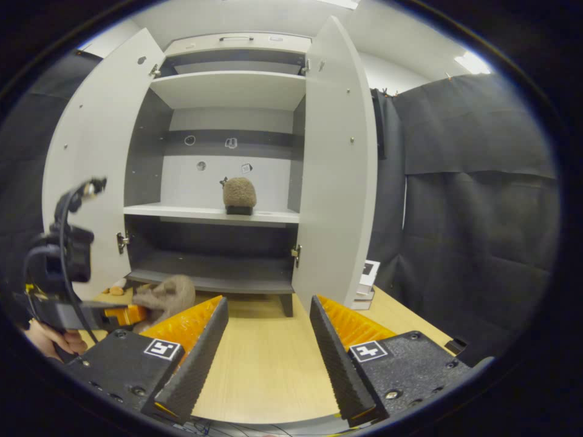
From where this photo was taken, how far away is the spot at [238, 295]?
52.8 centimeters

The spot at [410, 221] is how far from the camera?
105.3 centimeters

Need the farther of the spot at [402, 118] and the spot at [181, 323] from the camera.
The spot at [402, 118]

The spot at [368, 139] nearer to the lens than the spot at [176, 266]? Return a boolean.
True

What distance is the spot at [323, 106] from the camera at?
32.4 centimeters

